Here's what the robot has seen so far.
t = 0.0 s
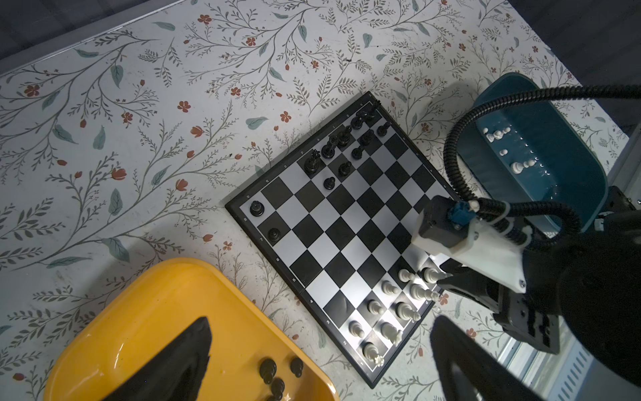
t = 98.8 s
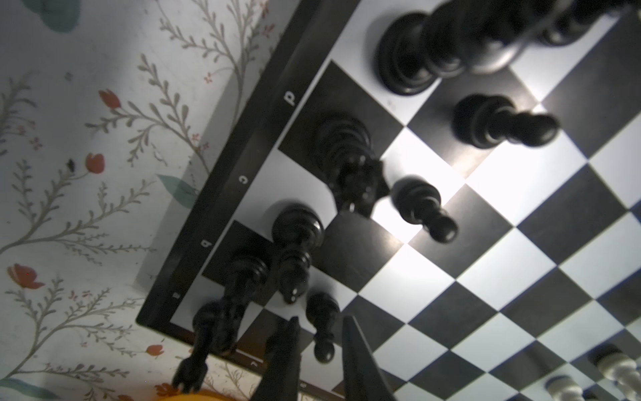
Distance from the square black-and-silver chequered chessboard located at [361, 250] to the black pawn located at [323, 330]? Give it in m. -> 0.035
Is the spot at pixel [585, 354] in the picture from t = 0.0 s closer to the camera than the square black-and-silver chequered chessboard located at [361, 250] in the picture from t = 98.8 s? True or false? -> False.
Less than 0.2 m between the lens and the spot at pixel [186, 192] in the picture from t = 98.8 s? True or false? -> True.
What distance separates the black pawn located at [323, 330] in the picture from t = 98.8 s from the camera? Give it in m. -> 0.093
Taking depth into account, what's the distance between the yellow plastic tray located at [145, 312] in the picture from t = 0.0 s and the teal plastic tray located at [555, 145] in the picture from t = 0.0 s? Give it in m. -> 0.668
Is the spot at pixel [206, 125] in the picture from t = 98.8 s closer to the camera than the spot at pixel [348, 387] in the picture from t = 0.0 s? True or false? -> True.
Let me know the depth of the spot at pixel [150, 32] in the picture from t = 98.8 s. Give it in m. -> 0.079
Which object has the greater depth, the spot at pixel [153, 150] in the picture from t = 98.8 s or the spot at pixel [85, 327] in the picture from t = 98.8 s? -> spot at pixel [85, 327] in the picture from t = 98.8 s
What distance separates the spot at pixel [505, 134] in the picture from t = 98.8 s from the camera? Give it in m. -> 0.065
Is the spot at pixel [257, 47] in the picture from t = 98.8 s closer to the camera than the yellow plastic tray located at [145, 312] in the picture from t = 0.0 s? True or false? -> True.
